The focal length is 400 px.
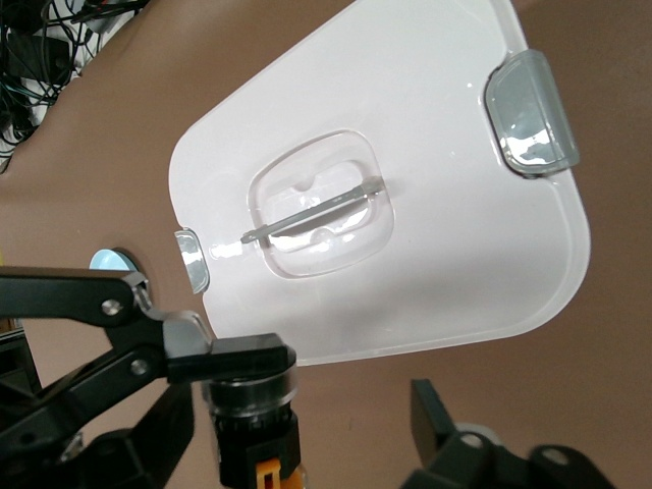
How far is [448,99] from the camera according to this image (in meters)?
0.235

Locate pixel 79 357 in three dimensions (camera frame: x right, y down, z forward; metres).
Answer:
(-0.603, 0.269, 0.948)

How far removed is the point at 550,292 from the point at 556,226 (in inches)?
1.50

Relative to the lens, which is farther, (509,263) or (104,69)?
(104,69)

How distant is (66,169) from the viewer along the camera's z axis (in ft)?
2.723

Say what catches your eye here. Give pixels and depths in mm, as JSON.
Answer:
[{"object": "switch", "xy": [256, 433], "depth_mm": 191}]

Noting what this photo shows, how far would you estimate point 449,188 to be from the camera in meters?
0.243

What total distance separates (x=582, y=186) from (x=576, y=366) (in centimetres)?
16.2

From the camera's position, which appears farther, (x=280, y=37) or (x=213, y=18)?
(x=213, y=18)

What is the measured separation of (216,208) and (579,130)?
1.052 ft

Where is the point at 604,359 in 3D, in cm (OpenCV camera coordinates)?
(24.3, 9.9, 34.3)

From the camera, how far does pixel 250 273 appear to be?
0.351 m

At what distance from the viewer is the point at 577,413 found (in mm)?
362

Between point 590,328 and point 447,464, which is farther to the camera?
point 590,328

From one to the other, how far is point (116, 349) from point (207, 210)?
0.679 ft

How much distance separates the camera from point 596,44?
313 millimetres

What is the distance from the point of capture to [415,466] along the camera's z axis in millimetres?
467

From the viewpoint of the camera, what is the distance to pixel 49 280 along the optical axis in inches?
6.68
